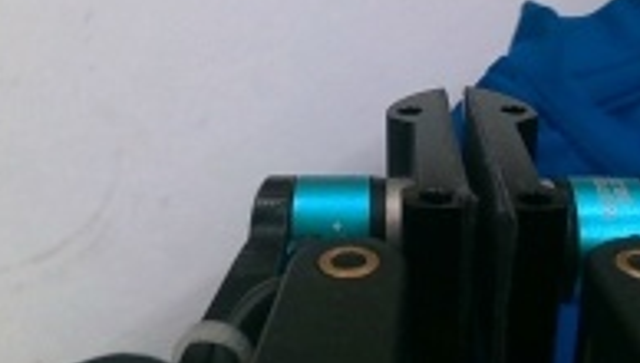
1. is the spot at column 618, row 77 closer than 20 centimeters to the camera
Yes.
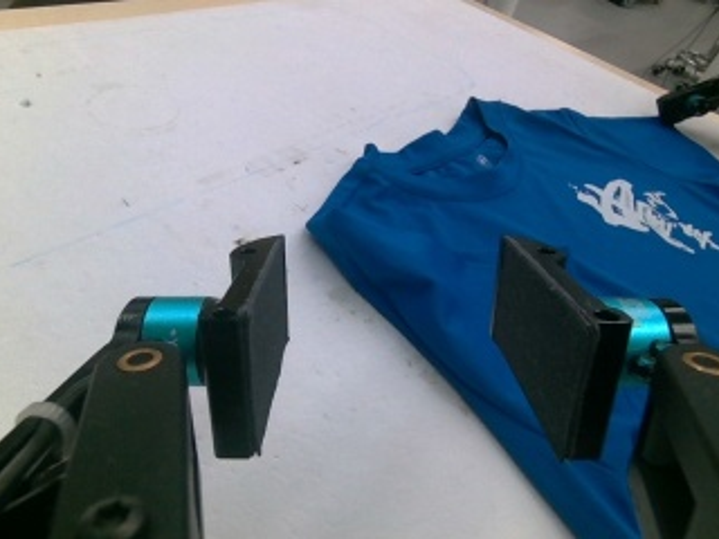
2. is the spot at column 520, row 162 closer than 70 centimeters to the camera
Yes.
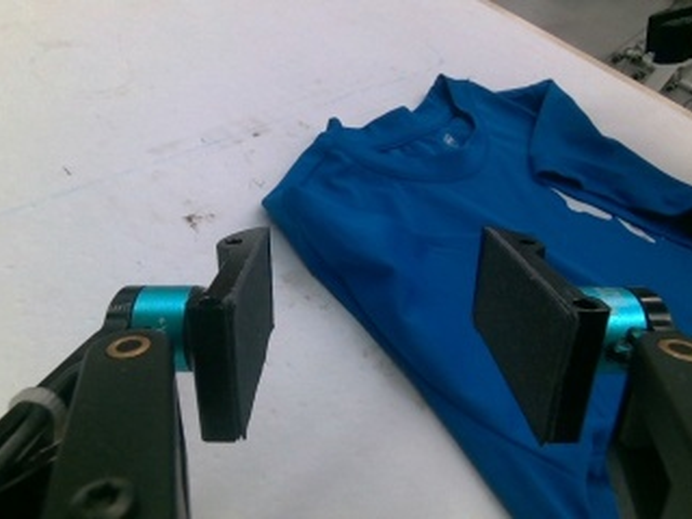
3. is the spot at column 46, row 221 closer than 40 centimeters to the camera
Yes.
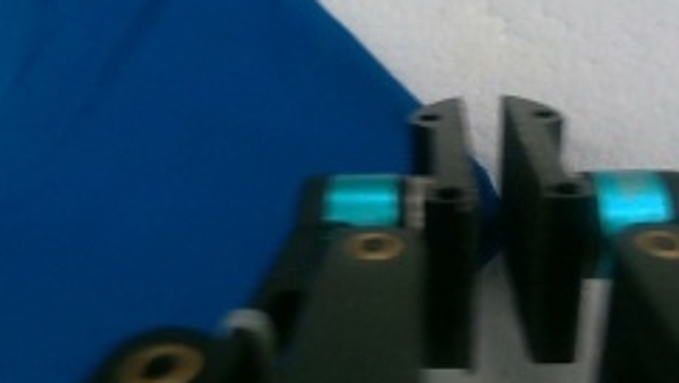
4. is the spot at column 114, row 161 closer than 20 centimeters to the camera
Yes.
